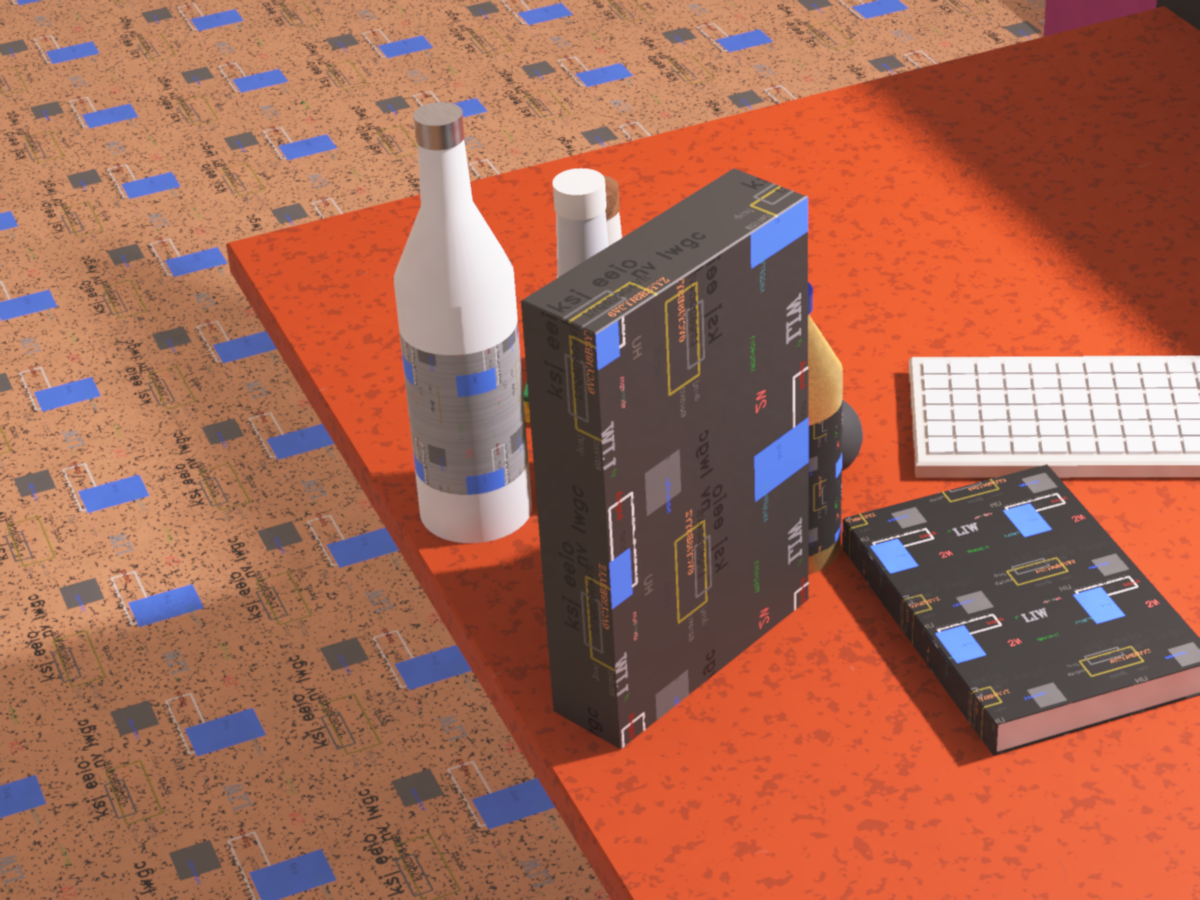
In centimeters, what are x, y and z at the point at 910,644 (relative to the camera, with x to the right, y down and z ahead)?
(19.4, 12.1, 159.5)

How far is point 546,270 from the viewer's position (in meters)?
1.976

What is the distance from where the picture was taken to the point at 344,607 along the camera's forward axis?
2.814 meters

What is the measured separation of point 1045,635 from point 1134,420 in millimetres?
254

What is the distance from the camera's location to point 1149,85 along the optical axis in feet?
7.123

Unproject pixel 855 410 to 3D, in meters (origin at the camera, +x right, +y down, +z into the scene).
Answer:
(0.180, -0.028, 1.804)

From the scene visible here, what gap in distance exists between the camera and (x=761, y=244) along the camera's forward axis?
144.4cm

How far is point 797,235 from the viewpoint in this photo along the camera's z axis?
1.469m

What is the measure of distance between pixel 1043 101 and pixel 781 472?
2.390 feet

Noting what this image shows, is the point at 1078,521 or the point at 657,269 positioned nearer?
the point at 657,269

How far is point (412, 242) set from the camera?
62.92 inches

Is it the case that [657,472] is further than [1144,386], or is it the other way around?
[1144,386]

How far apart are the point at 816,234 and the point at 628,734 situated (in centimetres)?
60.0

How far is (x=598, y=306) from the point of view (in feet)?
4.518

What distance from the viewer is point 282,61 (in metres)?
3.895

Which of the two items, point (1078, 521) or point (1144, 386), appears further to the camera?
point (1144, 386)

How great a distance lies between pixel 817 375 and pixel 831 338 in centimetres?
30.7

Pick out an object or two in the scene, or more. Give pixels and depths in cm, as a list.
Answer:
- bottle (460, 350): 161.2 cm
